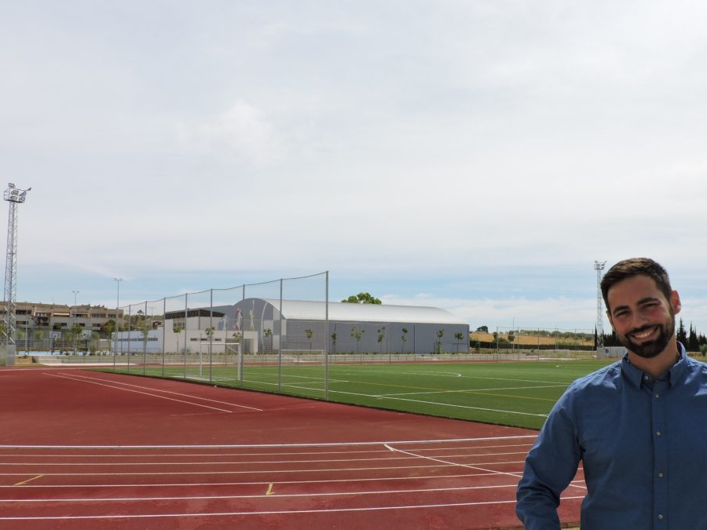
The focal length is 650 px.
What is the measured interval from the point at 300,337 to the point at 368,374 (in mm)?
11210

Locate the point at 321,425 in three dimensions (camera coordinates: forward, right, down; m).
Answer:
(12.70, -0.61, 3.11)

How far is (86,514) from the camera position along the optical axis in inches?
251

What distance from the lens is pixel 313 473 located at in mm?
8102

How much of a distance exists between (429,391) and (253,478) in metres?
13.4

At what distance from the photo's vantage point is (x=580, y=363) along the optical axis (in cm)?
4820

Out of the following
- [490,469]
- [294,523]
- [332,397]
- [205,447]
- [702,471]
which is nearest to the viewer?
[702,471]

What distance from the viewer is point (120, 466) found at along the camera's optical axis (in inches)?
346

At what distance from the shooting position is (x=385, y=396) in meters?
19.0

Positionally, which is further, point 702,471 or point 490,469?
point 490,469

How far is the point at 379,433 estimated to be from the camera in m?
11.5

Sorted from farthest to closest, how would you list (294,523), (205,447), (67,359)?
(67,359) → (205,447) → (294,523)

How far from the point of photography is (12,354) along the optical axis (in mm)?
40876

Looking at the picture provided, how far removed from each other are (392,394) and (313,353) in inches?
180

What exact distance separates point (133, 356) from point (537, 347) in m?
44.8

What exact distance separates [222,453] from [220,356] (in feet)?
55.3

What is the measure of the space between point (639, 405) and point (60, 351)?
220 feet

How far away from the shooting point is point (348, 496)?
6.87 metres

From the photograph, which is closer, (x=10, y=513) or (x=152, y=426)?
(x=10, y=513)

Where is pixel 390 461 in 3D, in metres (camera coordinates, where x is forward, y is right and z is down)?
(8.90, 0.51, 2.68)

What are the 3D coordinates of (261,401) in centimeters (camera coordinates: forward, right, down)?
(1786, -250, 372)

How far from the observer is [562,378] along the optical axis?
2821 centimetres

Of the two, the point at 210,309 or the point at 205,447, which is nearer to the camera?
the point at 205,447
